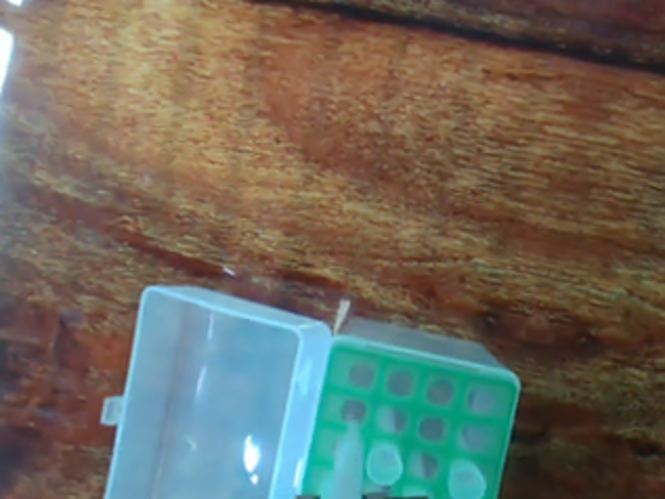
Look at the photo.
[request] Which lies at a shorter distance from the camera: the spot at (628, 405) or the spot at (336, 349)?
[reply] spot at (336, 349)
[request] From the spot at (546, 269), how far is the spot at (326, 101)? Use inches. Leave out the unit.
[reply] 6.2
[request] In this photo, does the spot at (382, 279) lie less than 9 inches from the point the shot was taken from? Return a boolean.
[reply] False
